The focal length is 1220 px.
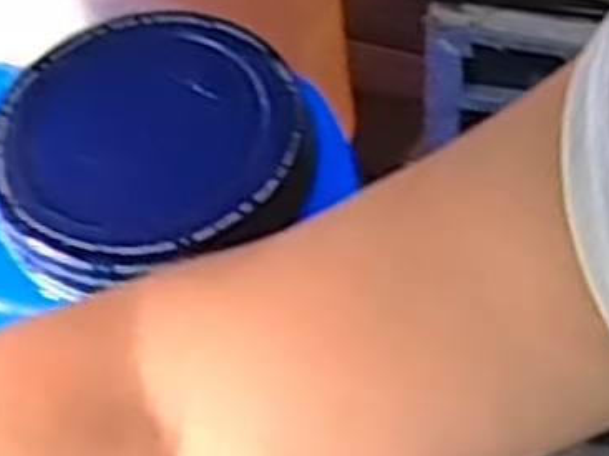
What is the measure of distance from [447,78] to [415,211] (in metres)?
0.44

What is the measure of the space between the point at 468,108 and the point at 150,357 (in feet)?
1.53

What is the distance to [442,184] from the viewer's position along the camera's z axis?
0.32 m

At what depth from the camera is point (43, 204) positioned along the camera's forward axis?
43.9 cm

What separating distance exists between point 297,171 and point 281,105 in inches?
1.11

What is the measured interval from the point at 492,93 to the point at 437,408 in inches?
18.77

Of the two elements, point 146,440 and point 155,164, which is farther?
point 155,164

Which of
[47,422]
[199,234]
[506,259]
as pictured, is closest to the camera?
[506,259]

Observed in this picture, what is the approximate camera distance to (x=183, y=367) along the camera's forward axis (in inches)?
13.03

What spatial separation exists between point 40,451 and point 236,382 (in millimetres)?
57

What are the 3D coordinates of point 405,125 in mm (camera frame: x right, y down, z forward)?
(87, -88, 1038)

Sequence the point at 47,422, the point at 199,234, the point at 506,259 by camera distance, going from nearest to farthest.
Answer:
the point at 506,259 → the point at 47,422 → the point at 199,234

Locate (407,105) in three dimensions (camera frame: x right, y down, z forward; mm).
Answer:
(87, -104, 1023)

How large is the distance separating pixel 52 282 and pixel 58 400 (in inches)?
4.83

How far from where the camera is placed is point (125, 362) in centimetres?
33.6

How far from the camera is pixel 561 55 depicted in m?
0.70

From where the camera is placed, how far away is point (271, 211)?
17.09 inches

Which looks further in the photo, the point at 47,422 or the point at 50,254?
the point at 50,254

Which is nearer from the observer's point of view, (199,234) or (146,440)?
(146,440)

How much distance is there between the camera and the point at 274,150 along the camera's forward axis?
17.41 inches

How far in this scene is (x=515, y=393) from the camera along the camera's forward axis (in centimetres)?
29.6

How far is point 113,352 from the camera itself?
1.101 feet

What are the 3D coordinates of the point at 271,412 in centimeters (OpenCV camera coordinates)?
(-0.8, 4.7, 31.5)
